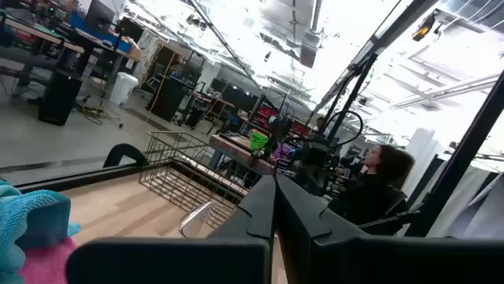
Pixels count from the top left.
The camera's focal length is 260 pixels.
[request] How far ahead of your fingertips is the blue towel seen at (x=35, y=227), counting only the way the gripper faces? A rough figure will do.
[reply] ~12 cm
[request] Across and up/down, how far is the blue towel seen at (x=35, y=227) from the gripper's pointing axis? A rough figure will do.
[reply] 23 cm left and 11 cm down
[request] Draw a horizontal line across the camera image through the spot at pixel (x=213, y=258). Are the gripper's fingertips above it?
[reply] yes
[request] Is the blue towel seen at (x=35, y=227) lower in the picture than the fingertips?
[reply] yes
